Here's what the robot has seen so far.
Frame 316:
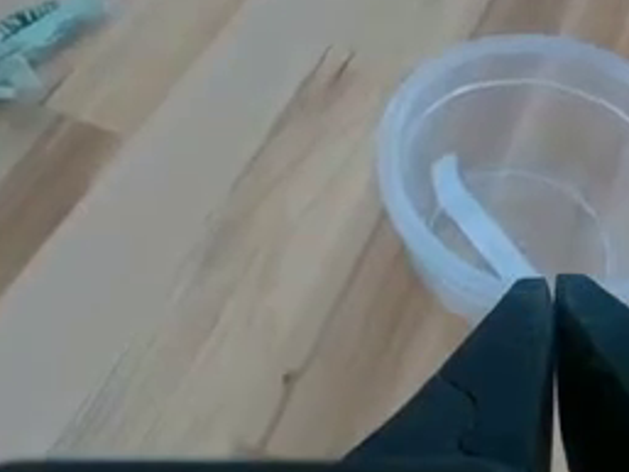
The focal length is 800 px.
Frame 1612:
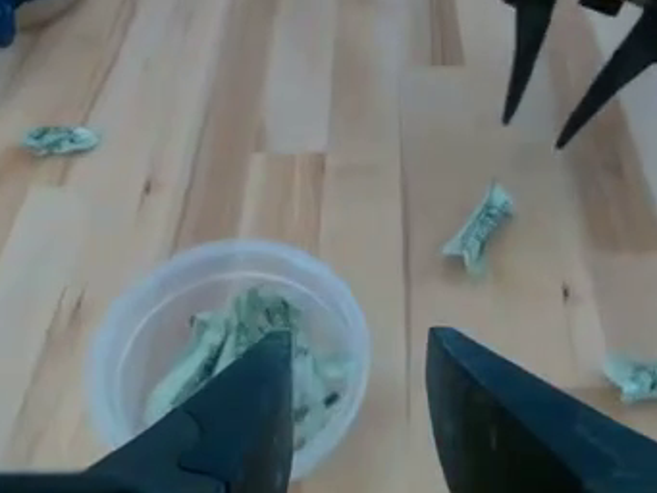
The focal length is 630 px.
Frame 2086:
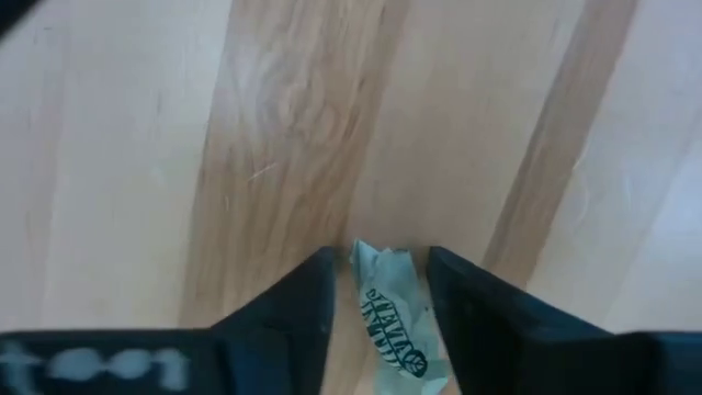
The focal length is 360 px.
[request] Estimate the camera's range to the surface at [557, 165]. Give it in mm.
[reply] It's about 95 mm away.
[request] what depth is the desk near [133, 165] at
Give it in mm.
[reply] It's roughly 103 mm from the lens.
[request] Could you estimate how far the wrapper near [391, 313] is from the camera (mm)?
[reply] The camera is 96 mm from the wrapper near [391, 313].
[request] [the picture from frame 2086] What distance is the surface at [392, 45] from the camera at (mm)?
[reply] The depth is 90 mm.
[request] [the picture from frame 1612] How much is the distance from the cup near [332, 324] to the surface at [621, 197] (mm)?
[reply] It's about 189 mm.
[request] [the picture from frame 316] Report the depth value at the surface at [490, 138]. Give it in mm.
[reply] About 290 mm.
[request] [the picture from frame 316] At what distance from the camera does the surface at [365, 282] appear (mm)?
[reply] Maybe 277 mm.
